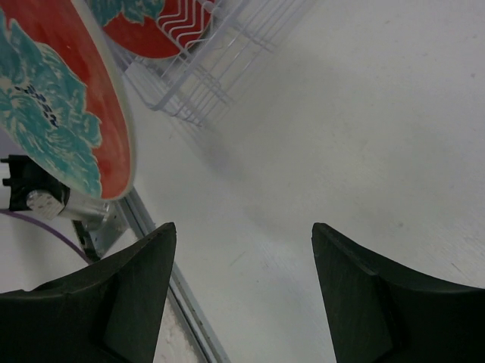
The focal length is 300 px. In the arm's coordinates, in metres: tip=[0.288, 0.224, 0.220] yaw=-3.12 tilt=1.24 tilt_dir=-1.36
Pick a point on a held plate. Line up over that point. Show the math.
Held plate: pixel (57, 113)
Spot straight below the gripper: (342, 263)
Error right in the image ≈ -0.155 m
Error up in the image ≈ 0.105 m
Image right, in the arm's axes = (cos(yaw), sin(yaw)) = (cos(-3.12), sin(-3.12)) = (-1.000, -0.022)
Image up, in the arm's axes = (-sin(yaw), cos(yaw)) = (0.022, -1.000)
Move = error right * image right + error up * image up = -0.155 * (-1.000, -0.022) + 0.105 * (0.022, -1.000) = (0.157, -0.102) m
Goal = tip + move = (0.288, 0.224) + (0.157, -0.102) = (0.445, 0.122) m
Distance to move = sqrt(0.157^2 + (-0.102)^2) = 0.187 m
Lined up already (within 0.02 m)? 0.187 >= 0.02, so no
